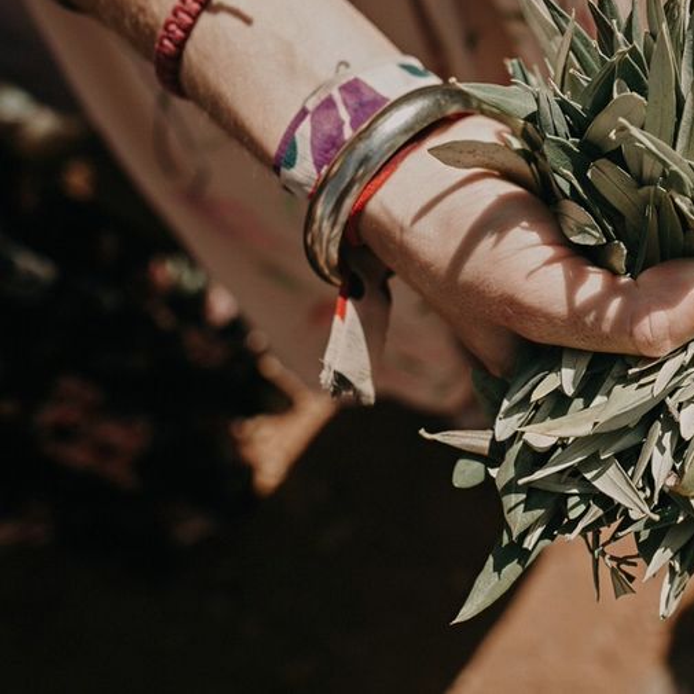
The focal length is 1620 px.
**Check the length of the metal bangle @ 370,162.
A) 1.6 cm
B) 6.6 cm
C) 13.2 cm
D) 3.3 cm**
B

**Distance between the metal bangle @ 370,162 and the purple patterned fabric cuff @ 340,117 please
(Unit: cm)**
1.7 cm.

